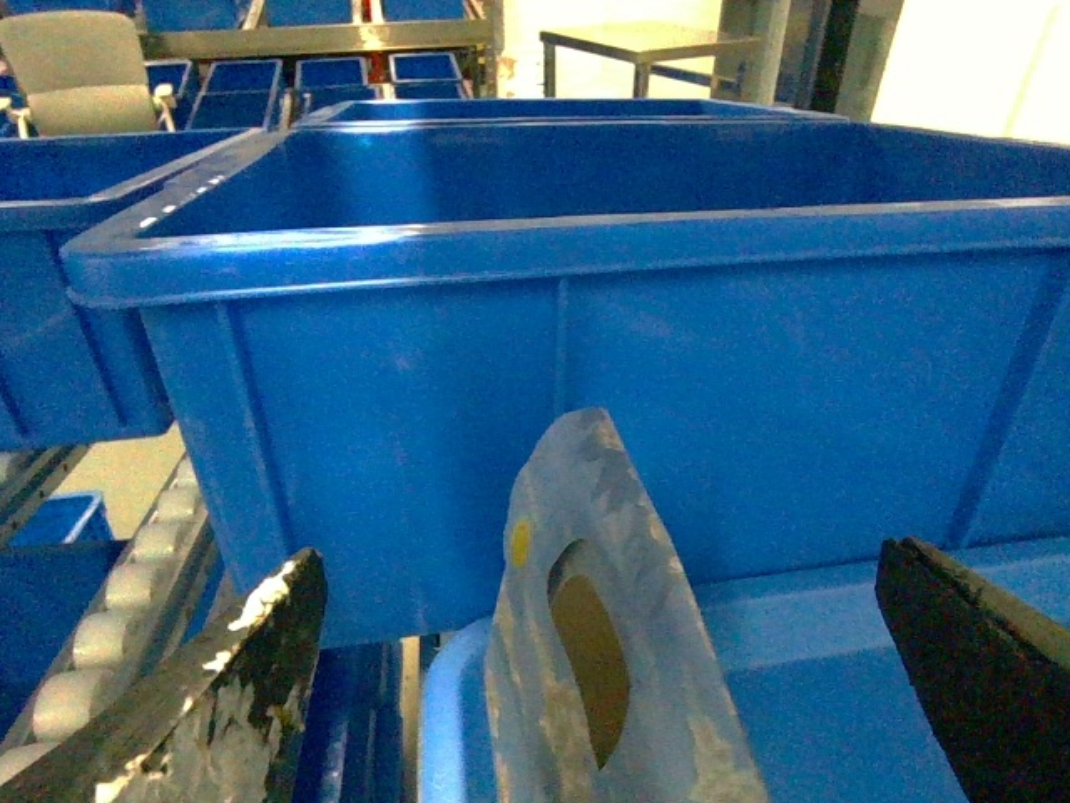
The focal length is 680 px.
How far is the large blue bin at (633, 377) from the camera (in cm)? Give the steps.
Actual size ~ 31.9 cm
Edge pixels: (167, 389), (1035, 367)
Size in pixels = sqrt((1035 - 167)**2 + (389 - 367)**2) = 868 px
Distance = focal length * actual size / size in pixels = 680 * 31.9 / 868 = 25.0 cm
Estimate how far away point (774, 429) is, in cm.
26.2
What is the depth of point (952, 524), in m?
0.304
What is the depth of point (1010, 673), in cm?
7.7
